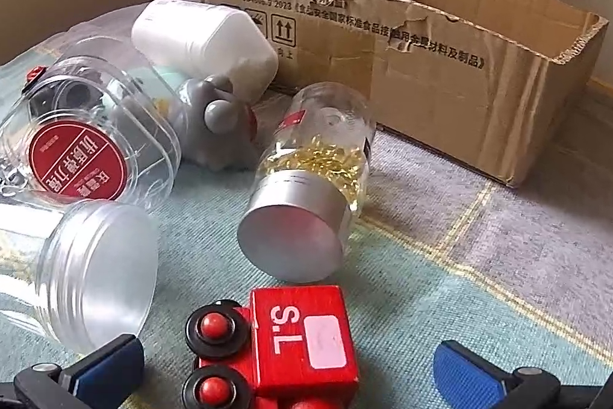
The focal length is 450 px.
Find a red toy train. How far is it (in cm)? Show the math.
Location: (270, 389)
Endpoints: (182, 394), (355, 356)
Span in the image = √((355 − 182)² + (394 − 356)²) = 177 px
Physical span ≈ 4.9 cm
Distance from the camera = focal length × physical span ÷ span in the image = 450 × 4.9 ÷ 177 = 12.5 cm
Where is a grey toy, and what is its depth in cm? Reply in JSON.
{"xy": [213, 125], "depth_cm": 20.5}
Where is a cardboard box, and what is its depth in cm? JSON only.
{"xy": [463, 60], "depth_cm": 19.4}
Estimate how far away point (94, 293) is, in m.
0.122
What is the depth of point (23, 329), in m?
0.156
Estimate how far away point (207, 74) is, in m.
0.239
